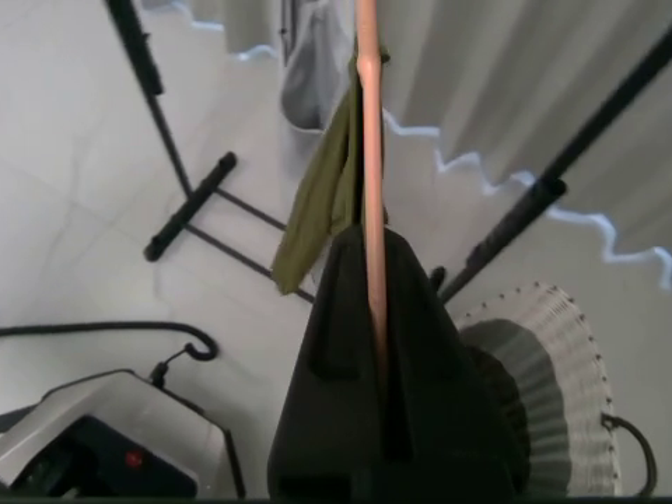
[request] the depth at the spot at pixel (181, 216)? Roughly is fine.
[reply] about 129 cm
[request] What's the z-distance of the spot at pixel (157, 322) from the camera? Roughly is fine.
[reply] about 119 cm
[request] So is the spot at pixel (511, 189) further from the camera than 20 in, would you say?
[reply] yep
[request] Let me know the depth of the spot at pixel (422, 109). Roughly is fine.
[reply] about 143 cm
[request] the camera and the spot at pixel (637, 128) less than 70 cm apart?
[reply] nope
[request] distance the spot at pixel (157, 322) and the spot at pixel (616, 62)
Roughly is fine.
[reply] about 125 cm
